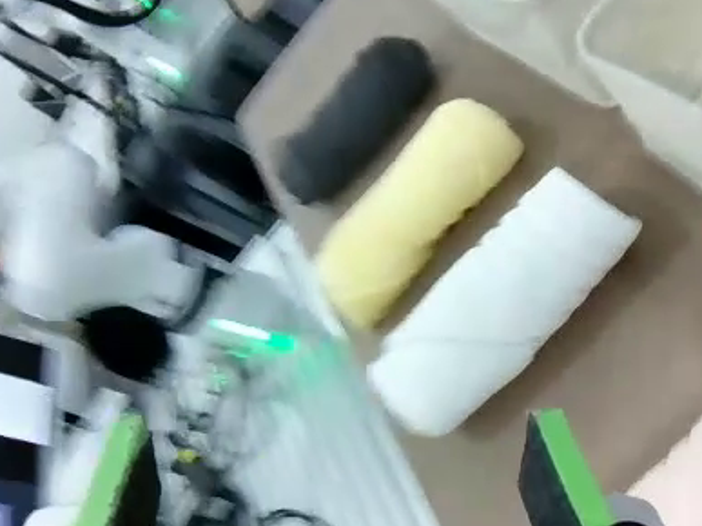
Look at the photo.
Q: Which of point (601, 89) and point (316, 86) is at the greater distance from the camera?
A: point (316, 86)
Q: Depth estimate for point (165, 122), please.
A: 183.2 centimetres
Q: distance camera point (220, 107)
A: 191.8 centimetres
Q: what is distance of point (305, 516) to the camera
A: 78.9 centimetres
